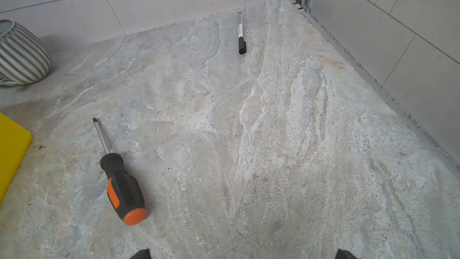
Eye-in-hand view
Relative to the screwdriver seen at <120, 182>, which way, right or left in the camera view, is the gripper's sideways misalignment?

right

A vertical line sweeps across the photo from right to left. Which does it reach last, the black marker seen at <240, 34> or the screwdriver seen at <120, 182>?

the screwdriver

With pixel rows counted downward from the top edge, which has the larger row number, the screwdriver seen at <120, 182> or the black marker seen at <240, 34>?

the screwdriver

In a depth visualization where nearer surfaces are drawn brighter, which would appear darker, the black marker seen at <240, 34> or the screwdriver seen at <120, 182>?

the black marker

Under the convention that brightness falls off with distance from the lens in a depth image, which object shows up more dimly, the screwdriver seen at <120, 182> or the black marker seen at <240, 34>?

the black marker

